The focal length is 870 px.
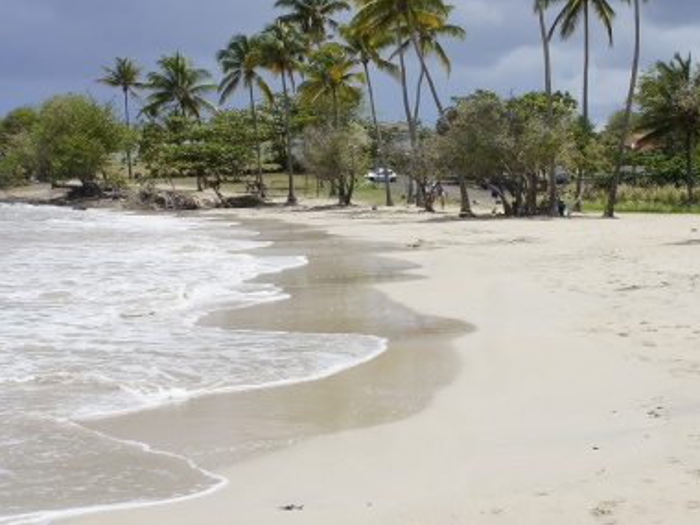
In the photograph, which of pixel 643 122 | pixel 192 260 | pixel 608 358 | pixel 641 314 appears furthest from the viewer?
pixel 643 122

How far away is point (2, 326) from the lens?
1069 cm

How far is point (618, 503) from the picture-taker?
14.5ft

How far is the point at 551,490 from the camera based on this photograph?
4.72 m

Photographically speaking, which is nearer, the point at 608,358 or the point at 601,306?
the point at 608,358

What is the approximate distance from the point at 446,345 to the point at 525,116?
969 inches

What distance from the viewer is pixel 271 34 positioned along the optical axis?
172ft

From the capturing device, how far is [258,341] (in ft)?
32.3

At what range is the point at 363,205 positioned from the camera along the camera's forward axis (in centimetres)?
4969

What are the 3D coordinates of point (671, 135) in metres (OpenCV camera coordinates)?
(17.26, -6.84, 46.11)

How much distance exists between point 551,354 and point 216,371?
3.22m

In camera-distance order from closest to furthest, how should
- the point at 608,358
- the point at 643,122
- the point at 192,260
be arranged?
the point at 608,358, the point at 192,260, the point at 643,122

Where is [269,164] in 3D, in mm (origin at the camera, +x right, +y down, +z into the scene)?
(-6324, -7792, 69306)

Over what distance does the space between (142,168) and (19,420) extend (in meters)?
64.7

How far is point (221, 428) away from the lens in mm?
6450

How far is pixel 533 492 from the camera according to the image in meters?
4.71

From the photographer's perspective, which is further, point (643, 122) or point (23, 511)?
point (643, 122)

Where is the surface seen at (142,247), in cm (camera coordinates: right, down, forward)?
(-554, -42, 2364)

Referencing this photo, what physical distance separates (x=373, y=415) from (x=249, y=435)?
3.28 feet

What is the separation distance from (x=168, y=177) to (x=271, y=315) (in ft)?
177

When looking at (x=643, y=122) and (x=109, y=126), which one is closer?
(x=643, y=122)

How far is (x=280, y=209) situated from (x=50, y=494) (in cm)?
4443

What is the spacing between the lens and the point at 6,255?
20975 millimetres
